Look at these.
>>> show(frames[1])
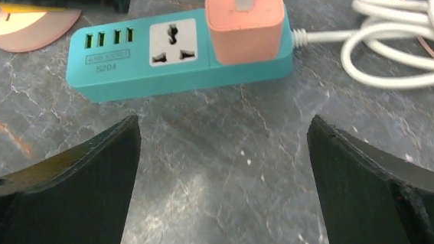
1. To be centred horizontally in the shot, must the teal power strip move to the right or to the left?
right
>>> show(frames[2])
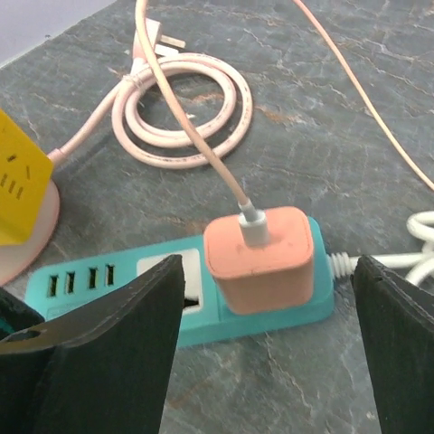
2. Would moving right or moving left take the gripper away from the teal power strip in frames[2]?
right
